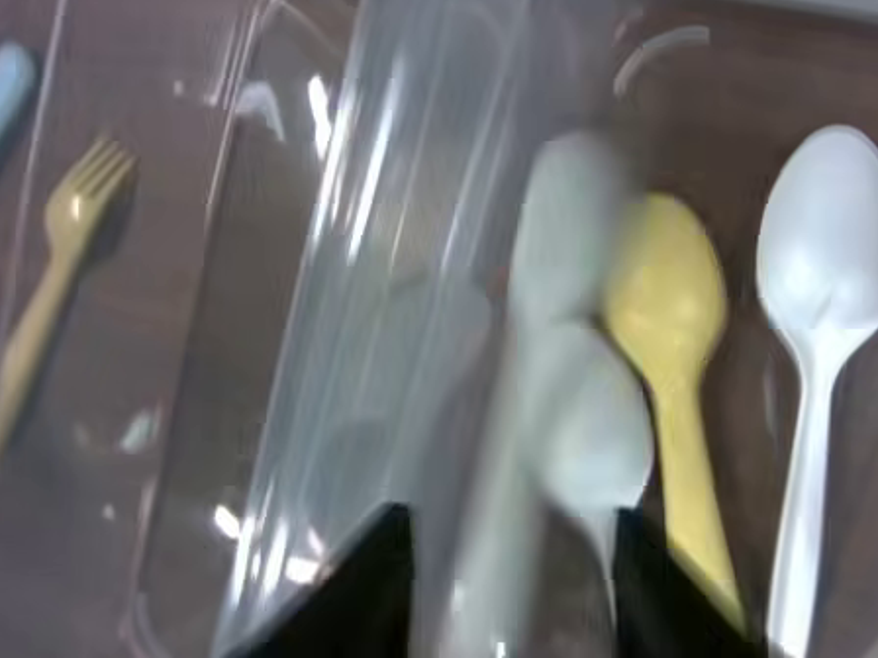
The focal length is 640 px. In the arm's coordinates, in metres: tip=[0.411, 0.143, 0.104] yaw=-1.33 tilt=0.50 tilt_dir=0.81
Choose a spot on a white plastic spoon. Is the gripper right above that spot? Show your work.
White plastic spoon: at (831, 247)
Going straight down, the gripper lands at: (605, 416)
Gap right in the image ≈ 0.062 m
Gap up in the image ≈ 0.051 m
Image right, in the arm's axes = (cos(yaw), sin(yaw)) = (cos(-1.33), sin(-1.33)) = (0.238, -0.971)
Image up, in the arm's axes = (-sin(yaw), cos(yaw)) = (0.971, 0.238)
Move = gap right × image right + gap up × image up = 0.062 × (0.238, -0.971) + 0.051 × (0.971, 0.238) = (0.064, -0.048) m
Goal = tip + move = (0.411, 0.143) + (0.064, -0.048) = (0.475, 0.095) m
Distance to move = √(0.064² + (-0.048)²) = 0.080 m
Lined up (within 0.02 m)? 0.080 ≥ 0.02, so no
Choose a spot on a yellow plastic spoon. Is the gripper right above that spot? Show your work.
Yellow plastic spoon: at (669, 316)
Going straight down, the gripper lands at: (605, 416)
Gap right in the image ≈ 0.018 m
Gap up in the image ≈ 0.031 m
Image right, in the arm's axes = (cos(yaw), sin(yaw)) = (cos(-1.33), sin(-1.33)) = (0.238, -0.971)
Image up, in the arm's axes = (-sin(yaw), cos(yaw)) = (0.971, 0.238)
Move = gap right × image right + gap up × image up = 0.018 × (0.238, -0.971) + 0.031 × (0.971, 0.238) = (0.034, -0.010) m
Goal = tip + move = (0.411, 0.143) + (0.034, -0.010) = (0.445, 0.133) m
Distance to move = √(0.034² + (-0.010)²) = 0.035 m
Lined up (within 0.02 m)? 0.035 ≥ 0.02, so no
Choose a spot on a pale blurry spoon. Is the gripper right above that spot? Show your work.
Pale blurry spoon: at (565, 218)
Going straight down, the gripper lands at: (605, 416)
Gap right in the image ≈ -0.013 m
Gap up in the image ≈ 0.060 m
Image right, in the arm's axes = (cos(yaw), sin(yaw)) = (cos(-1.33), sin(-1.33)) = (0.238, -0.971)
Image up, in the arm's axes = (-sin(yaw), cos(yaw)) = (0.971, 0.238)
Move = gap right × image right + gap up × image up = -0.013 × (0.238, -0.971) + 0.060 × (0.971, 0.238) = (0.055, 0.027) m
Goal = tip + move = (0.411, 0.143) + (0.055, 0.027) = (0.466, 0.170) m
Distance to move = √(0.055² + 0.027²) = 0.061 m
Lined up (within 0.02 m)? 0.061 ≥ 0.02, so no
